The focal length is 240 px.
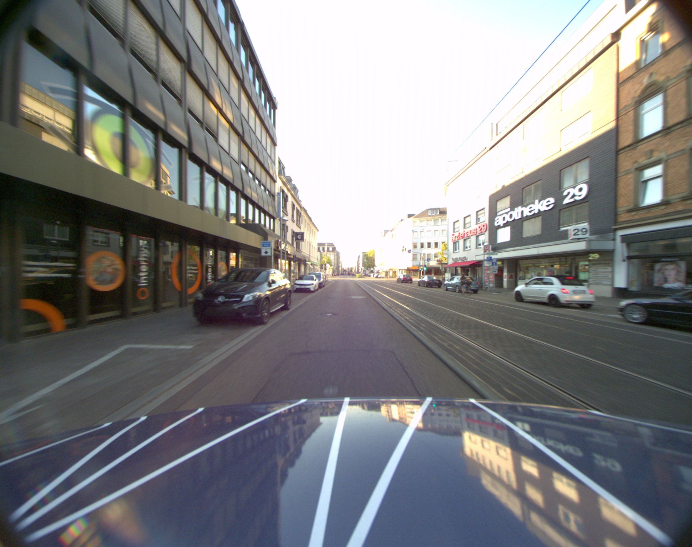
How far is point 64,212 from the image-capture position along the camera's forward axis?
17.2 feet

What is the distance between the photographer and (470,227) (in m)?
32.5

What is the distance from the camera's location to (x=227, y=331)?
692 cm

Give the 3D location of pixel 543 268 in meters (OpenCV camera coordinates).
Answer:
(16.59, -0.62, 20.60)

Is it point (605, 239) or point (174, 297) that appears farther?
point (605, 239)

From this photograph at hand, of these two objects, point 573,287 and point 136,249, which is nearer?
point 136,249

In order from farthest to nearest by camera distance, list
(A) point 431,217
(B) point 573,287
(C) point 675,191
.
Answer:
1. (A) point 431,217
2. (C) point 675,191
3. (B) point 573,287

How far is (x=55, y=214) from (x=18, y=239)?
0.93m

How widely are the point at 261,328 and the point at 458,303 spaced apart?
33.2 feet

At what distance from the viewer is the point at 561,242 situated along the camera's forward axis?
18586 mm

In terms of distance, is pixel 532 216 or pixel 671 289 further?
pixel 532 216

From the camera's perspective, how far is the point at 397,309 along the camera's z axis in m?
10.7

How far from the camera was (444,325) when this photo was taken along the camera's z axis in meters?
7.10

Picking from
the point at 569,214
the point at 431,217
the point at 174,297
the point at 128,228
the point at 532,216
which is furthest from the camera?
the point at 431,217

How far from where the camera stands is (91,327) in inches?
280

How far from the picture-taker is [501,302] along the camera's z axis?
14.2 metres

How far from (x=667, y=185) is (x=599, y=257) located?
472cm

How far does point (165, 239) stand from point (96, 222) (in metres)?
3.15

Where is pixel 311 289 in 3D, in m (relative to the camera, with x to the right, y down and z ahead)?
(-2.84, 1.09, 19.23)

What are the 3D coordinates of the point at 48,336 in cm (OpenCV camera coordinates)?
(-676, 136, 549)

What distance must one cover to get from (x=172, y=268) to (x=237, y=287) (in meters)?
4.22

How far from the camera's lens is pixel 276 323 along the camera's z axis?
8291mm

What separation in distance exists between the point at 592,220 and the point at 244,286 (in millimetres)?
21738
